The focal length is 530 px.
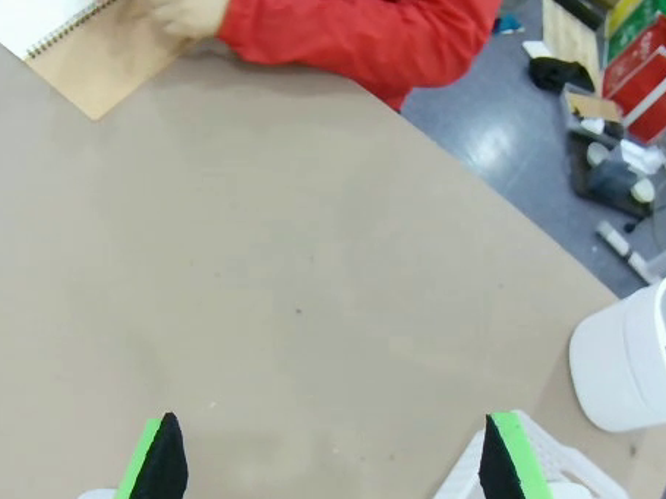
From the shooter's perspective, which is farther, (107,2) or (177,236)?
(107,2)

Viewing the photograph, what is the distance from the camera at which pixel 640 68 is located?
5.932ft

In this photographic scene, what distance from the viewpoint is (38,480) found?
0.36 m

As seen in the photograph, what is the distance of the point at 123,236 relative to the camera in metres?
0.46

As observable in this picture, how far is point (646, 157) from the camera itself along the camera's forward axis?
1.65m

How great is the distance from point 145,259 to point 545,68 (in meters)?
1.99

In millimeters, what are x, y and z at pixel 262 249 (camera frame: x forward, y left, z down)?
(489, 65, 0)

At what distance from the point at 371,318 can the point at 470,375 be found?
111 millimetres

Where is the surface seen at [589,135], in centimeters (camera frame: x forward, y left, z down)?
(188.0, -99.7, -45.8)

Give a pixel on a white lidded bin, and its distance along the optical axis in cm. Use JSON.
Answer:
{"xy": [650, 353], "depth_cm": 39.1}

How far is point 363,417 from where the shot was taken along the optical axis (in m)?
0.45

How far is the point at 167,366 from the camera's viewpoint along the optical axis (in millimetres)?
427

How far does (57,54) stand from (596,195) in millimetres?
1810

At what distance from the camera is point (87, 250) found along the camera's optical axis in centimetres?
45.1

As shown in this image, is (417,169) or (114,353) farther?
(417,169)

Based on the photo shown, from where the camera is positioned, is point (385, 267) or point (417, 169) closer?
point (385, 267)

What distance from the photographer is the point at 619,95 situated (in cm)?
195.7

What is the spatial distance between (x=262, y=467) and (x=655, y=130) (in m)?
2.22

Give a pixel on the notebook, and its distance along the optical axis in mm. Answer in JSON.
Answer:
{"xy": [79, 32], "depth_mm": 546}
